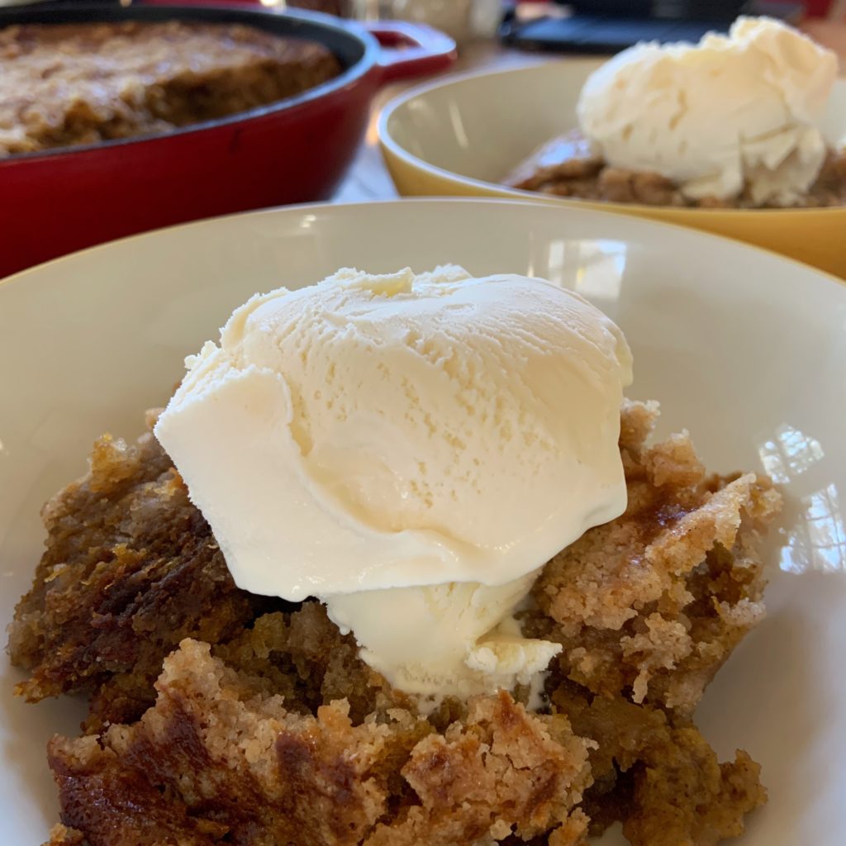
[INFO] the scoop of vanilla ice cream seen at <406, 457> width across: 0.070 meters
[INFO] the scoop of vanilla ice cream seen at <406, 457> camera distance: 0.188 meters
